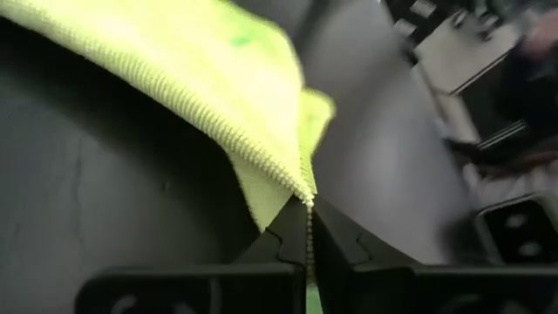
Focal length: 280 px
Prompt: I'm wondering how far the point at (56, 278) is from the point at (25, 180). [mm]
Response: approximately 37 mm

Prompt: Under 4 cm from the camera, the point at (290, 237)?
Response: no

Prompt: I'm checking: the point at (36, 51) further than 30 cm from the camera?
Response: no

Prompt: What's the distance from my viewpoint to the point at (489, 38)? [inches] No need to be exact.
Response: approximately 116 in

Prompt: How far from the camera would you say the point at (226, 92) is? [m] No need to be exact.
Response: approximately 0.13 m

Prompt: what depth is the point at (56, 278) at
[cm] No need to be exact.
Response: approximately 9 cm

